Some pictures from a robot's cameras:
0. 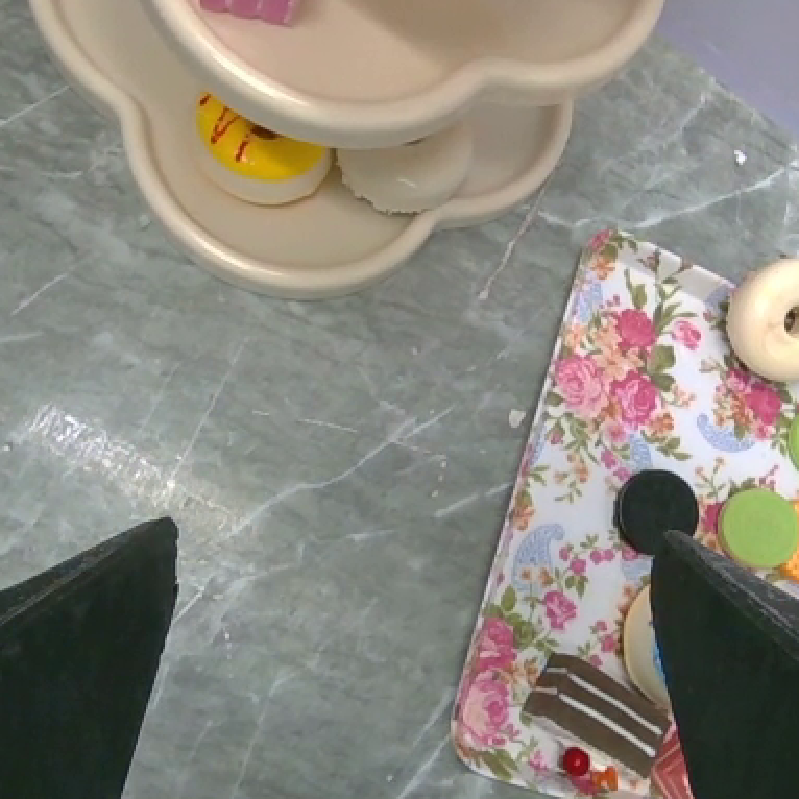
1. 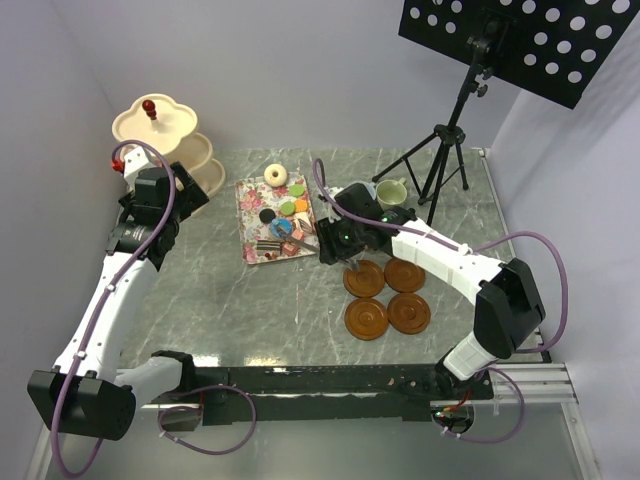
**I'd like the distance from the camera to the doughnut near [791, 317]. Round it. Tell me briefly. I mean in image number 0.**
The estimated depth of the doughnut near [791, 317] from the camera is 47 cm.

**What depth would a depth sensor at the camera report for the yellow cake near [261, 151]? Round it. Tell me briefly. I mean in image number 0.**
The z-distance from the camera to the yellow cake near [261, 151] is 38 cm.

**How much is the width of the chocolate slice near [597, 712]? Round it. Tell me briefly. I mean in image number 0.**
For the chocolate slice near [597, 712], the width is 3 cm.

